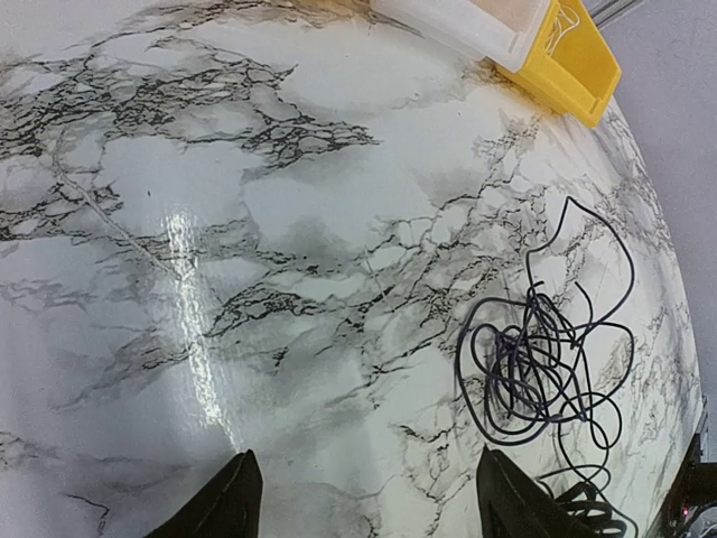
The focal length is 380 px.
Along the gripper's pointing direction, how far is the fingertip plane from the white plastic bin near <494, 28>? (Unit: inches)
7.8 in
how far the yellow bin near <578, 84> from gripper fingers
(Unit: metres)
0.329 m
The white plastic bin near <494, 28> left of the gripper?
no
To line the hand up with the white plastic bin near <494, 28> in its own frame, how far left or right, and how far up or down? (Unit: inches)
3.4 in to the right, 6.0 in up
